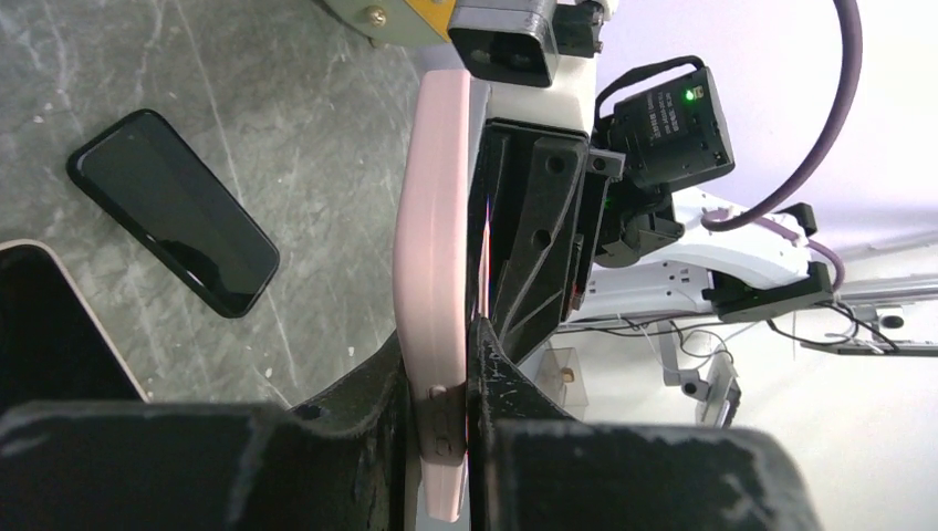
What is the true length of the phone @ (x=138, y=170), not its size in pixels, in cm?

Probably 15.1 cm.

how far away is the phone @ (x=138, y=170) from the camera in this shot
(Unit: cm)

Estimated at 31.2 cm.

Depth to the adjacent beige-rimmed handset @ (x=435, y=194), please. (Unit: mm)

Looks like 82 mm.

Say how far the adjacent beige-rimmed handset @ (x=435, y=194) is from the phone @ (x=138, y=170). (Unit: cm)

That's roughly 31.7 cm.

